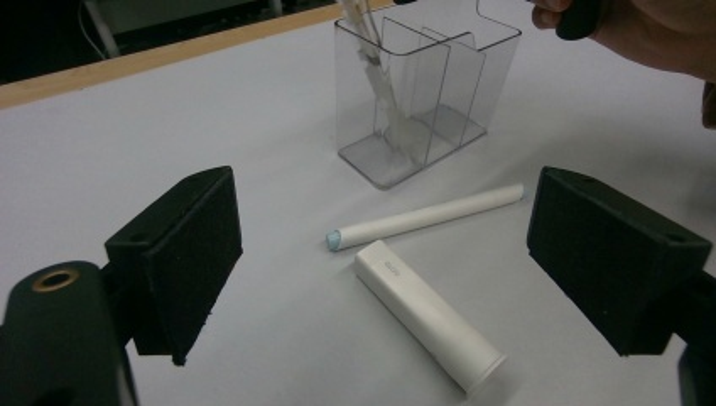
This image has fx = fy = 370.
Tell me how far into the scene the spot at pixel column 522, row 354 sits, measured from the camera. 0.189 meters.
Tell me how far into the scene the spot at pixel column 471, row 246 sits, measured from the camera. 0.237 meters.
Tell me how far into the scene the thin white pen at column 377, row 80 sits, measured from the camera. 0.218 meters.
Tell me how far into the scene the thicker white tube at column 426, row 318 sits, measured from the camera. 0.180 meters.
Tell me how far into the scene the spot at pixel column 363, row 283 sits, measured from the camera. 0.216 meters.
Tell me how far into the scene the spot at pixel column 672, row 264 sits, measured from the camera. 0.063 meters.
